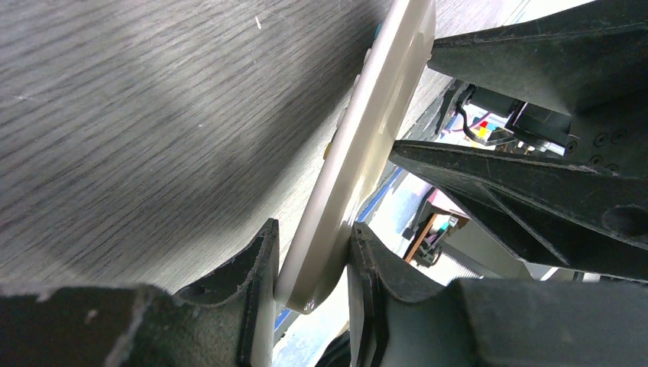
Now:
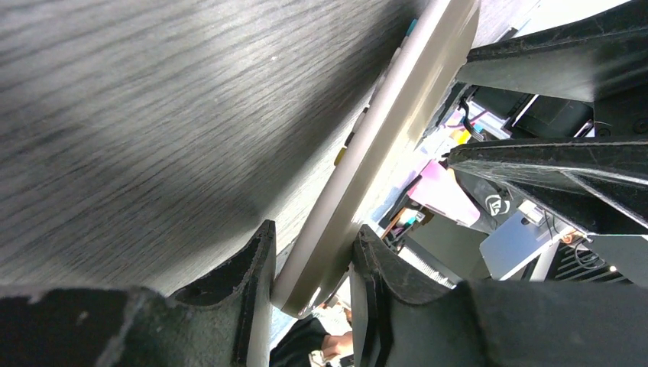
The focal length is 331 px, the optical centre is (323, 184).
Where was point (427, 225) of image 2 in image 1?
[464, 229]
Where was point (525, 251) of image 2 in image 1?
hidden
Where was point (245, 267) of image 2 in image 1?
on the gripper
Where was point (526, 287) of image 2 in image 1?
on the gripper
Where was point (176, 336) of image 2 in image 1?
on the gripper
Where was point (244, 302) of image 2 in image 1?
on the gripper
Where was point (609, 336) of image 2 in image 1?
on the gripper
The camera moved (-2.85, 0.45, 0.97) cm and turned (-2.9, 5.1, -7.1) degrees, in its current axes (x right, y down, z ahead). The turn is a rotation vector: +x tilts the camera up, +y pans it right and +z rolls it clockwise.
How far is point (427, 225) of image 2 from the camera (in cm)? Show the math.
Same point in image 1: (464, 229)
Lens distortion: small
Corrected for the turn = (464, 229) rotated by (2.9, -5.1, 7.1) degrees = (424, 226)
Parallax in x = 424 - 427 = -3 px, too small to triangulate
Depth ≈ 345.9 cm
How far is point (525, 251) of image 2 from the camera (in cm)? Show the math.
Same point in image 1: hidden, so can't triangulate
Depth ≈ 97.1 cm
